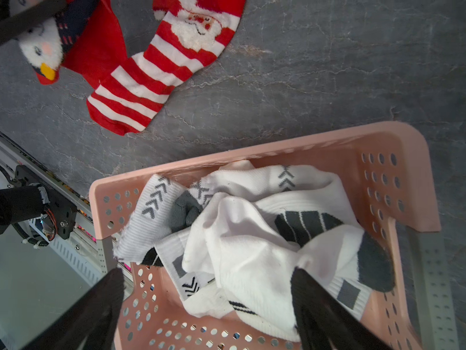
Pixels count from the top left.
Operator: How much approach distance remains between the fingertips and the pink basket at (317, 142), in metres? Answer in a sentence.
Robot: The forward offset of the pink basket at (317, 142) from the gripper's fingertips along the gripper's axis is 0.068 m.
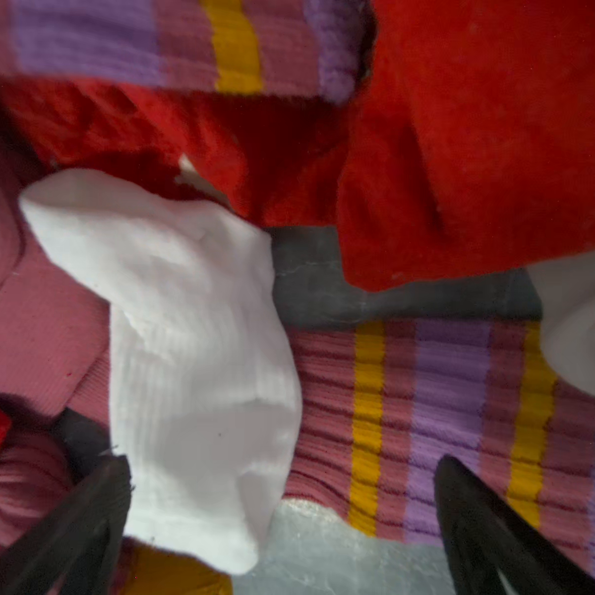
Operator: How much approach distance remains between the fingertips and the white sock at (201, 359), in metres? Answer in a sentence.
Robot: The forward offset of the white sock at (201, 359) from the gripper's fingertips along the gripper's axis is 0.023 m.
